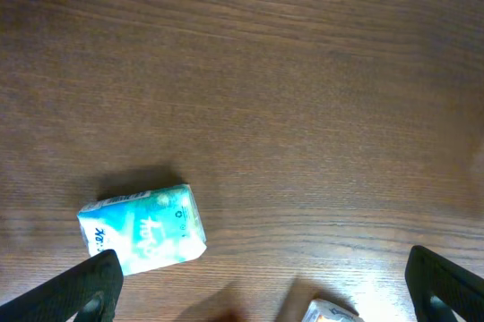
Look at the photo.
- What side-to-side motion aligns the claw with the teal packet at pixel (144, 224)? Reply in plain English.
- Measured sideways from the fingers, the position of the teal packet at pixel (144, 224) is 8.1 centimeters to the left.
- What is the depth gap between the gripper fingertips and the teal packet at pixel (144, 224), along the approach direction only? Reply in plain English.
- Along where the gripper points, the separation between its tips and the teal packet at pixel (144, 224) is 8.5 centimeters.
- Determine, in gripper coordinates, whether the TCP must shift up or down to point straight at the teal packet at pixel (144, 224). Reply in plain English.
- For pointing at the teal packet at pixel (144, 224), the required vertical shift in the gripper's own frame is down.
